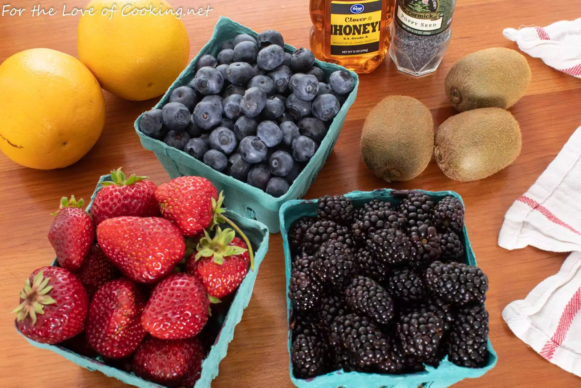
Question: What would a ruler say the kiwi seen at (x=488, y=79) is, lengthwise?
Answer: It's 6.3 centimetres long.

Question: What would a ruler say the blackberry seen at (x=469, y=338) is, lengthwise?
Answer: It's 3.2 centimetres long.

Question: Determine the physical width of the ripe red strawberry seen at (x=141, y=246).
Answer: It measures about 3.4 centimetres.

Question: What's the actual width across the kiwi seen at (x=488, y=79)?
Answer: 4.2 centimetres or so.

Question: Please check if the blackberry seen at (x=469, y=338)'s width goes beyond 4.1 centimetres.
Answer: No.

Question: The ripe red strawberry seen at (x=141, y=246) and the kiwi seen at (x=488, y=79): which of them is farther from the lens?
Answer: The kiwi is further away.

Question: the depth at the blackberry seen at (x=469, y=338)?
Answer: Approximately 35.6 centimetres.

